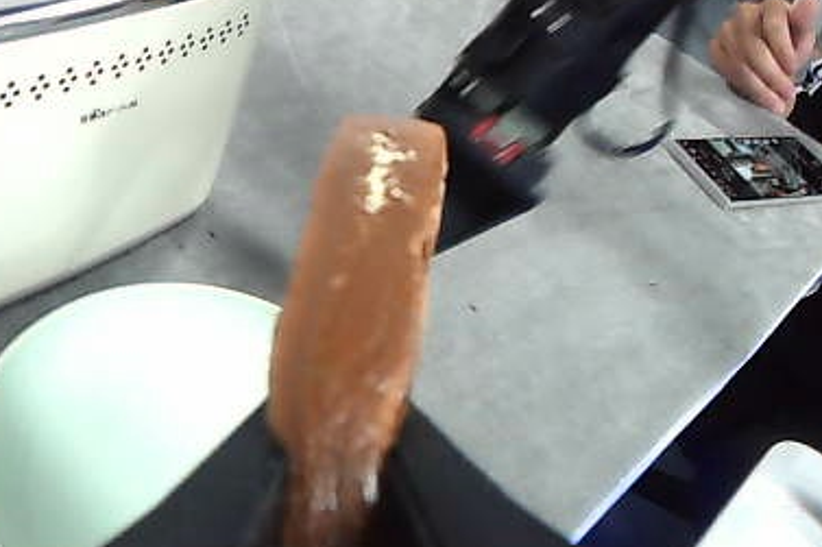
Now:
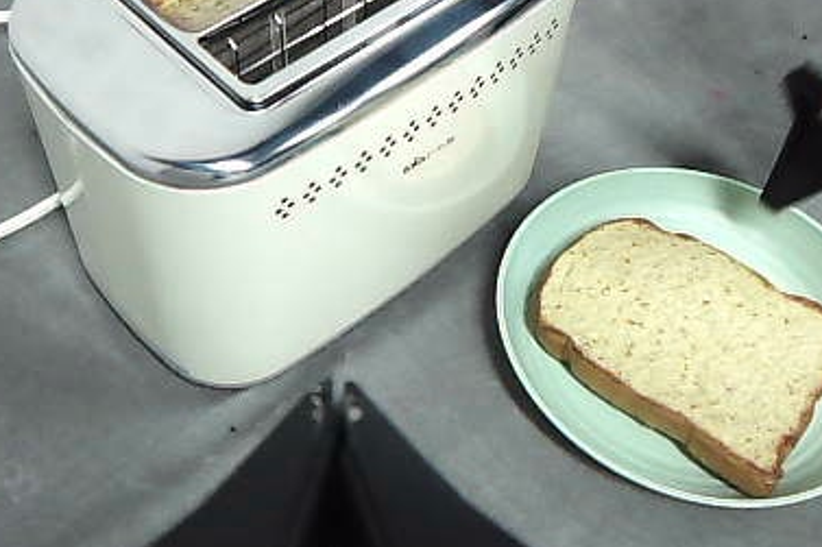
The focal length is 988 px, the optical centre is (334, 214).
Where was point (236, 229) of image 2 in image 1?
out of view
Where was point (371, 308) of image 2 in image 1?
[24, 288]
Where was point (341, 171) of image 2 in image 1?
[13, 88]
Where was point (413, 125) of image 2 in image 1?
[97, 66]
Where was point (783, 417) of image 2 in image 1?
hidden
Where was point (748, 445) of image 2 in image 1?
hidden
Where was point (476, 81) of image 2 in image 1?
[165, 45]
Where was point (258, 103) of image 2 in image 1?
out of view
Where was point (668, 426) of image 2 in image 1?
hidden
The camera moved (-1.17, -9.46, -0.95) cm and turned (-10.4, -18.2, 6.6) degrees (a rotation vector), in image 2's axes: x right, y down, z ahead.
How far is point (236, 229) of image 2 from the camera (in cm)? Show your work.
Same point in image 1: out of view, so can't triangulate
Depth ≈ 38.4 cm
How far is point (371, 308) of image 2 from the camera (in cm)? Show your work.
Same point in image 1: (24, 288)
Lens distortion: small
With the camera's turn undone = (24, 288) rotated by (10.4, 18.2, -6.6) degrees = (347, 124)
Parallax in y = 124 - 308 = -184 px
Pixels from centre = 124 - 214 = -90 px
Depth = (focal length × move down - pixels from centre × move ahead) / parallax = (988 × (-9.46) - (-90) × (-0.95)) / (-184) = (-9346.48 - 85.5) / (-184) = -9431.98 / (-184) = 51.3 cm
